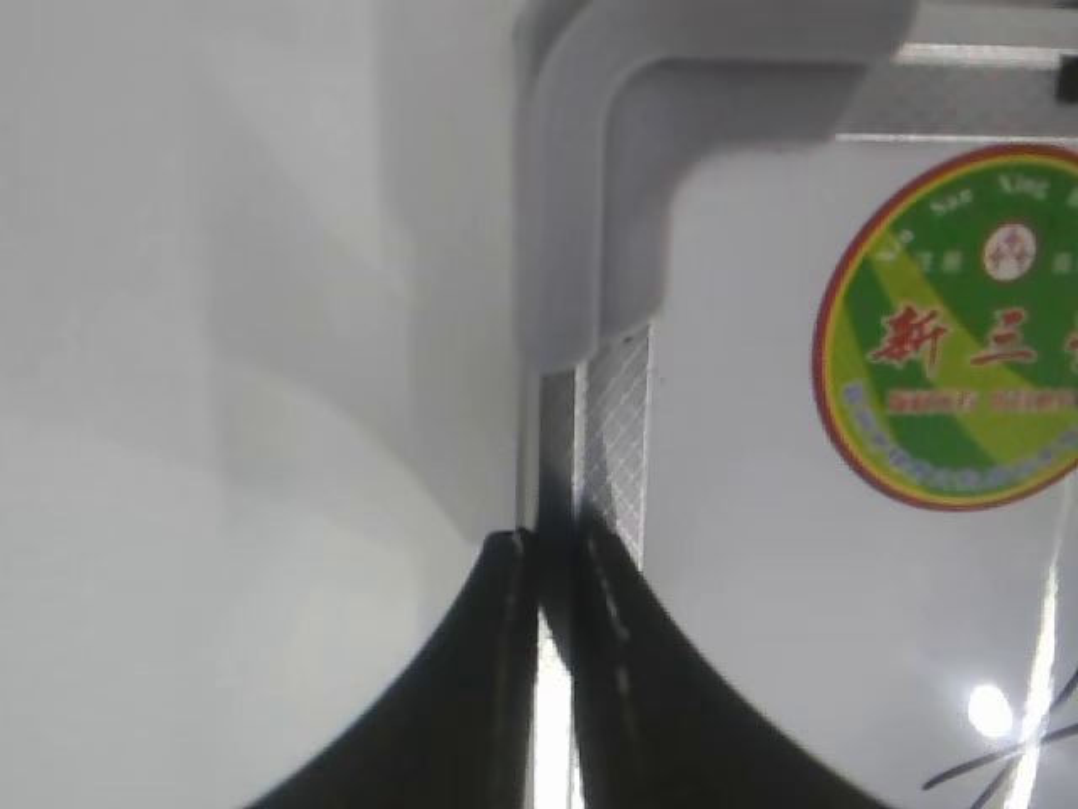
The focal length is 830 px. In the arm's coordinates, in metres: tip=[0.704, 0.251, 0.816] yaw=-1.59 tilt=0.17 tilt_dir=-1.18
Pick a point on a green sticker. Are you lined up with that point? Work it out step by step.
Green sticker: at (962, 329)
Spot straight below the gripper: (547, 587)
Error right in the picture ≈ 0.061 m
Error up in the picture ≈ 0.040 m
Picture right, in the arm's axes = (cos(yaw), sin(yaw)) = (cos(-1.59), sin(-1.59)) = (-0.019, -1.000)
Picture up, in the arm's axes = (-sin(yaw), cos(yaw)) = (1.000, -0.019)
Move = error right × picture right + error up × picture up = 0.061 × (-0.019, -1.000) + 0.040 × (1.000, -0.019) = (0.039, -0.062) m
Goal = tip + move = (0.704, 0.251) + (0.039, -0.062) = (0.743, 0.189) m
Distance to move = √(0.039² + (-0.062)²) = 0.073 m
Lined up (within 0.02 m)? 0.073 ≥ 0.02, so no
